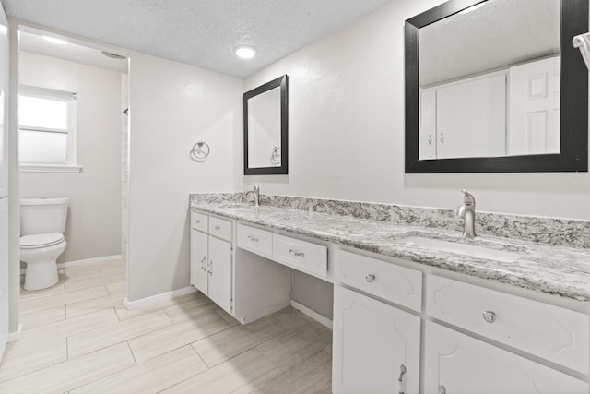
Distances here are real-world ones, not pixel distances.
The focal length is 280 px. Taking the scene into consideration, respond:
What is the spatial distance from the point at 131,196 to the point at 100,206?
4.86 feet

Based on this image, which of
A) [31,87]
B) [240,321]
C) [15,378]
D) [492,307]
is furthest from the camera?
[31,87]

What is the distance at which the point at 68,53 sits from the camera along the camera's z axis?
2.94m

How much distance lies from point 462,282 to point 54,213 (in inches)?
145

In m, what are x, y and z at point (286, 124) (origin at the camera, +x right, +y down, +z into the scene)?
(-0.07, -0.61, 2.38)

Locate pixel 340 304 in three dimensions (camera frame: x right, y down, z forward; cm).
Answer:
(20, 47, 124)

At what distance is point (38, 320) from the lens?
209 centimetres

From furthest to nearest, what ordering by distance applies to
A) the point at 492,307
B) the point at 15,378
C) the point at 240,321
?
the point at 240,321, the point at 15,378, the point at 492,307

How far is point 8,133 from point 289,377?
225cm

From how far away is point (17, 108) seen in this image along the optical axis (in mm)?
1838

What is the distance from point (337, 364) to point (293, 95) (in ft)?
6.29

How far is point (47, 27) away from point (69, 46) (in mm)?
990

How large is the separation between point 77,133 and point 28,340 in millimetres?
2299

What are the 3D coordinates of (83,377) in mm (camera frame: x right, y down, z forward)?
(-1131, 966, 1515)

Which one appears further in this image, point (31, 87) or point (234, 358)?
point (31, 87)

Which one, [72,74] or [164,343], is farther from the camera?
[72,74]

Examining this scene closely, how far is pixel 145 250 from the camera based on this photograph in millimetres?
2393

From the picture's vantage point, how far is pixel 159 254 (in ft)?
8.09

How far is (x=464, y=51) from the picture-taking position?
4.54 feet

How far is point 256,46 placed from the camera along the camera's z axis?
220 cm

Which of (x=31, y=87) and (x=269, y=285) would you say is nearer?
(x=269, y=285)

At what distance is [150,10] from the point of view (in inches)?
69.1

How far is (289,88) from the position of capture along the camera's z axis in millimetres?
2367
